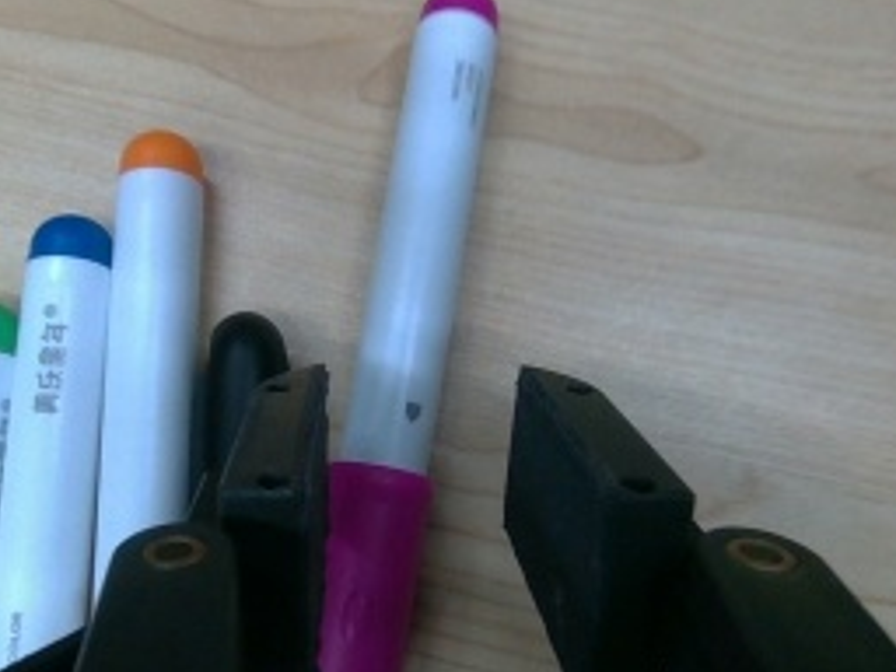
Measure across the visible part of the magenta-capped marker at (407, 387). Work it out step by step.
Real span ≈ 1.3 cm
Edges: (356, 380), (439, 392)
Apparent span = √((439 − 356)² + (392 − 380)²) = 84 px
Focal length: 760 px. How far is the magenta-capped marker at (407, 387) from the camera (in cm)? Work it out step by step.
Distance = focal length × real span / apparent span = 760 × 1.3 / 84 = 11.8 cm
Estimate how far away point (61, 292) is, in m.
0.125
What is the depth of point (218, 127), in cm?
14.6
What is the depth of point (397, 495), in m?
0.114
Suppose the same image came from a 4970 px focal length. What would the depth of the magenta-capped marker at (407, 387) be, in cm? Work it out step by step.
Distance = focal length × real span / apparent span = 4970 × 1.3 / 84 = 76.9 cm
